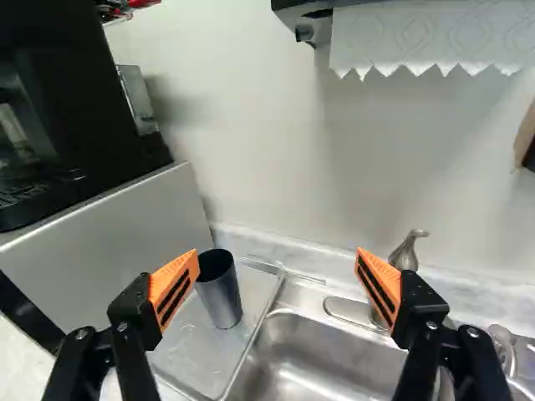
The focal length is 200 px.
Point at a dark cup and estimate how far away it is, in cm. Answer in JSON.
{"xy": [219, 291], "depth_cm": 37.9}
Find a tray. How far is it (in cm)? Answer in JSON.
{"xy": [196, 355], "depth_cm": 40.7}
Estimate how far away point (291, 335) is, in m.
0.495
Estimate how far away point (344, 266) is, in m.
0.514
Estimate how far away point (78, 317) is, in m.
0.309
